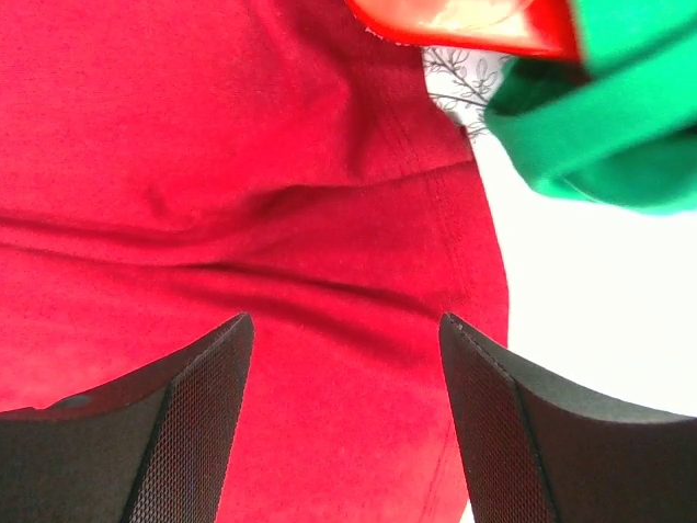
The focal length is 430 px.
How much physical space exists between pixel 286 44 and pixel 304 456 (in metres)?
0.211

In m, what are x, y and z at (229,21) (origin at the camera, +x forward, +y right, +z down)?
(0.163, -0.045, -0.091)

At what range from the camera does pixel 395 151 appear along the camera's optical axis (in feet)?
0.583

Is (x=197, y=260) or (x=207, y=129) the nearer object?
(x=207, y=129)

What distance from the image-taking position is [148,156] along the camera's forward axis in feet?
0.599

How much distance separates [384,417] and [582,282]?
0.123 meters

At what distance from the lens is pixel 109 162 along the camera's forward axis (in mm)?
184

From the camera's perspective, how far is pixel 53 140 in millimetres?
180

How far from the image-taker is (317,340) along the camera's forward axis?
0.707 feet

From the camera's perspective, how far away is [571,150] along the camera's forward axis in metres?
0.103

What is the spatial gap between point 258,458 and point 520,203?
19.7cm

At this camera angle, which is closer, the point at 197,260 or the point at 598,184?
the point at 598,184

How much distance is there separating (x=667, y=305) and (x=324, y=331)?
0.171 m

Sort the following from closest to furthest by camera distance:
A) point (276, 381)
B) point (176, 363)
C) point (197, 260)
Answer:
1. point (176, 363)
2. point (197, 260)
3. point (276, 381)

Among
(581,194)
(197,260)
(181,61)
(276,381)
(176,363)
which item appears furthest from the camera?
(276,381)

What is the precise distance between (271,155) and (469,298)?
114 millimetres

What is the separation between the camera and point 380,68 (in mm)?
170

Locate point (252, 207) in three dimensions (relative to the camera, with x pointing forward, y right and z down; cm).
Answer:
(19.2, -4.3, -2.4)

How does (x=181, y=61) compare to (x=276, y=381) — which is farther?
(x=276, y=381)

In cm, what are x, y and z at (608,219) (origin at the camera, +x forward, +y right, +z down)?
(19.5, 11.9, -1.9)

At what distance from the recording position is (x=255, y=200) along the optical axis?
190 mm

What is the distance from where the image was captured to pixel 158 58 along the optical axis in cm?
16.8

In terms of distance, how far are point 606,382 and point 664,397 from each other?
0.037 m
